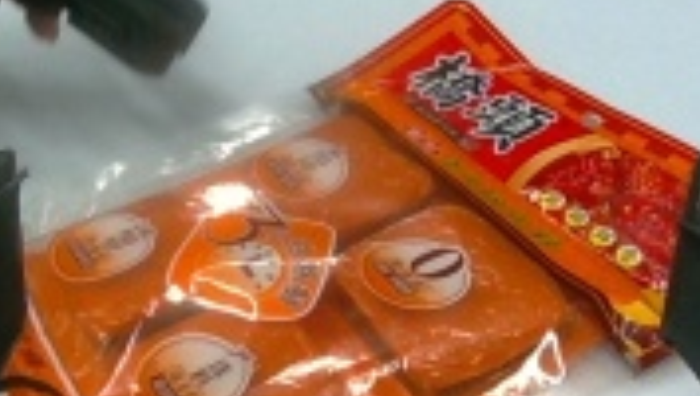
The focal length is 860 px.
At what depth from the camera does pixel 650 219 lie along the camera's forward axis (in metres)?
0.307

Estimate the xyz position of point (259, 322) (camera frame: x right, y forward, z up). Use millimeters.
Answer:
(-29, 266, -38)

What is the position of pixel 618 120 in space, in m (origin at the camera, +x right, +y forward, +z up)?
(0.103, 0.347, 0.030)

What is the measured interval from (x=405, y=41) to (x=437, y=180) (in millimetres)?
91

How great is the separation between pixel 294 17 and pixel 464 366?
24.4 centimetres

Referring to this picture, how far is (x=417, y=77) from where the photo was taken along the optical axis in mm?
381

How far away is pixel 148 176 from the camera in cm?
35.4

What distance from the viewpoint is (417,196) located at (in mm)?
315

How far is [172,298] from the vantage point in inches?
10.78

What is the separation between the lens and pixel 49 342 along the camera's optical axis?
0.269 m

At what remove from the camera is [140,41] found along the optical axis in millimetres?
297

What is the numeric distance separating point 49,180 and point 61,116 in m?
0.046

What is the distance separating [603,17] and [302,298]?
25.1 centimetres

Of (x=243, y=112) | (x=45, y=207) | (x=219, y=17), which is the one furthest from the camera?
(x=219, y=17)

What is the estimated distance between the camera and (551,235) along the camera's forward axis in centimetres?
30.2

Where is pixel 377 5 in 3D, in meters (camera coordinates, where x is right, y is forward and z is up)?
(0.014, 0.455, 0.102)

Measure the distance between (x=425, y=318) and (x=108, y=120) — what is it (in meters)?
0.189

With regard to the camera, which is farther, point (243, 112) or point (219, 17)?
point (219, 17)

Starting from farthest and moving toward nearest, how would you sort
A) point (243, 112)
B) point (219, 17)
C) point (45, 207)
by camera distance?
point (219, 17) > point (243, 112) > point (45, 207)

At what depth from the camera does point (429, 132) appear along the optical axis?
34.8 cm

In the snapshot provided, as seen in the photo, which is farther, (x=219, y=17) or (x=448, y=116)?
(x=219, y=17)

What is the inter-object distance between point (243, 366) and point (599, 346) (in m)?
0.114

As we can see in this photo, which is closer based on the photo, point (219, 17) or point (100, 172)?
point (100, 172)
